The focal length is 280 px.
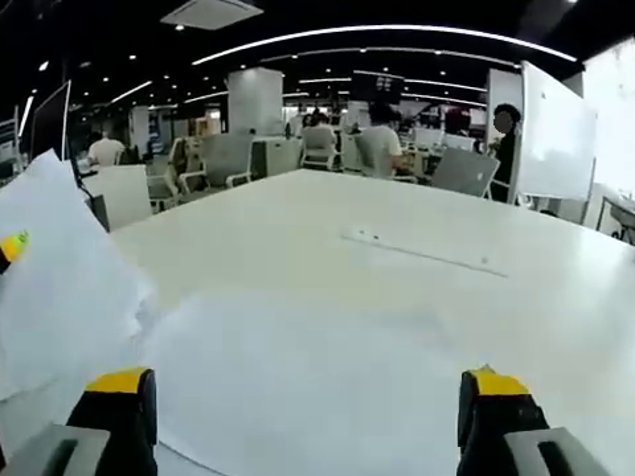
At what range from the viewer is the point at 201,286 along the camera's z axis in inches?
13.26

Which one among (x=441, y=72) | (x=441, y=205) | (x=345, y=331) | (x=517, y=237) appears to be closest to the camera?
(x=345, y=331)

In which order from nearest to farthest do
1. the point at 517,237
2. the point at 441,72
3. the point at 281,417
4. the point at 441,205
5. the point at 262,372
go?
the point at 281,417
the point at 262,372
the point at 517,237
the point at 441,205
the point at 441,72

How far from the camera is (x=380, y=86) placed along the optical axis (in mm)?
2678

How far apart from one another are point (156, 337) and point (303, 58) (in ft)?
19.432

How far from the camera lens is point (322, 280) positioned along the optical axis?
0.360 meters

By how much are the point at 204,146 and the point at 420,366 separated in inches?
109.91

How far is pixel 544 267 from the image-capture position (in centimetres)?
39.2

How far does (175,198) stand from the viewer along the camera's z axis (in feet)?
7.428

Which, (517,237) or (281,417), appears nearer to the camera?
(281,417)

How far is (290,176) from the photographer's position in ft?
3.422

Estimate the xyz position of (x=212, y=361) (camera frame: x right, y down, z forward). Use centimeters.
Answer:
(-9.4, 11.1, 22.1)

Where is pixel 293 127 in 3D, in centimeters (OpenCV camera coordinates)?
(-36.5, -170.4, 405.5)

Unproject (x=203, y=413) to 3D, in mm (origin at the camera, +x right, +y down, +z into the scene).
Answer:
(-86, 133, 168)

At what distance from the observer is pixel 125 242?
0.458 meters

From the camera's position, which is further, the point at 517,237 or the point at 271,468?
the point at 517,237

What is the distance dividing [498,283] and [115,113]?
652.0cm

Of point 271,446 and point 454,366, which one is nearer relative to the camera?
point 271,446

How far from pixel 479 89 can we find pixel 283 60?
407.2cm

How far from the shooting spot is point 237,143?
7.762 ft

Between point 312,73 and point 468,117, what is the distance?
3275 millimetres

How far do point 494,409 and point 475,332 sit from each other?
9.08 inches

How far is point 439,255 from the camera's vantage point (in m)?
0.435
